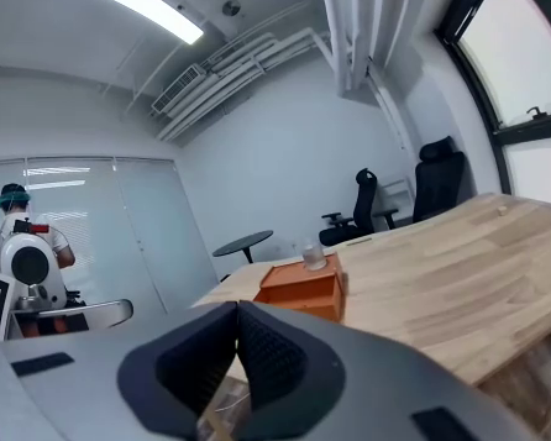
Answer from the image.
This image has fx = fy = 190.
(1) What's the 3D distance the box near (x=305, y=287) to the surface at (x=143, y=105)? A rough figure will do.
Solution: Around 3.5 metres, point to point.
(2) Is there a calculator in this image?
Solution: No.
